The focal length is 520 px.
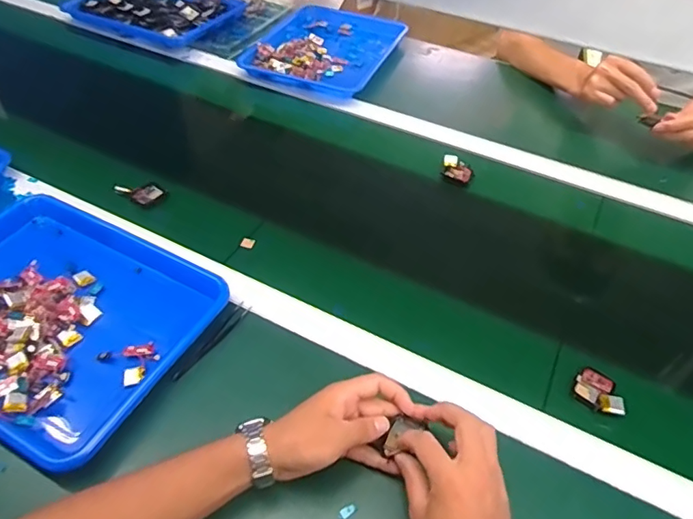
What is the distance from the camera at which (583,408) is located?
53.3cm

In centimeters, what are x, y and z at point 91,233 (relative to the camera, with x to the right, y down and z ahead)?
(-32.6, -3.4, 66.2)

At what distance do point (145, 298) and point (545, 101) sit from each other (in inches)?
30.62

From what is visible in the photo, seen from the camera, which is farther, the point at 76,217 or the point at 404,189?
the point at 404,189

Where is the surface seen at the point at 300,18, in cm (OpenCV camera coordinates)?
(-9.8, -51.4, 110.2)

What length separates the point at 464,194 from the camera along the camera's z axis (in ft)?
2.61

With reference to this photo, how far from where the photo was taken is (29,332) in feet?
1.79

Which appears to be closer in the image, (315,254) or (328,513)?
(328,513)

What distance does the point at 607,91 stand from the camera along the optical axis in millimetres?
814

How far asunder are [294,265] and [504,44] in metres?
0.64

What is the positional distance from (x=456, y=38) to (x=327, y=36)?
4.413 feet

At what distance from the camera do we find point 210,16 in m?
1.05

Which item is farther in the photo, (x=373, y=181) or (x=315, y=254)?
(x=373, y=181)

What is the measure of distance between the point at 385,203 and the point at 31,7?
2.928 ft

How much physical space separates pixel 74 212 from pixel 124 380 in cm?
26.1

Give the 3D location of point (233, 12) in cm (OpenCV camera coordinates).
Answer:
(-23.1, -50.5, 105.9)

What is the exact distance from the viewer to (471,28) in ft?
7.14

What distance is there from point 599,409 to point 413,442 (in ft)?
0.73

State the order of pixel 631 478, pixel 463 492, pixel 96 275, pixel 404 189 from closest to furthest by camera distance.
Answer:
pixel 463 492 < pixel 631 478 < pixel 96 275 < pixel 404 189

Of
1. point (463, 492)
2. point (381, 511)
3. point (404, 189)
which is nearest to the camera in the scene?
point (463, 492)

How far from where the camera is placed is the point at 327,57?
3.189ft

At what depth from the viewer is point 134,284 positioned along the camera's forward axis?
60.5 centimetres

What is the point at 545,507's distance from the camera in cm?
48.0
